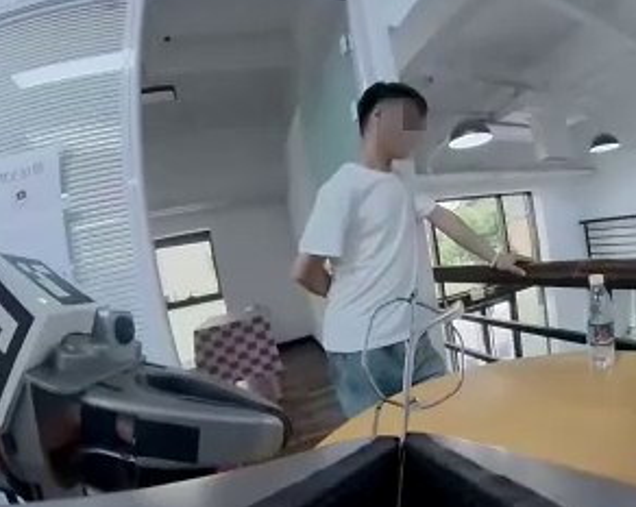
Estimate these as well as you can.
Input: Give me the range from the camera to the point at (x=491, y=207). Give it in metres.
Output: Looks like 5.23 metres.
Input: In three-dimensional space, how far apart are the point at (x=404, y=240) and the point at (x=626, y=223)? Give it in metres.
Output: ~6.09 metres
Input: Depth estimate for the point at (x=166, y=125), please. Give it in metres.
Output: About 3.93 metres.
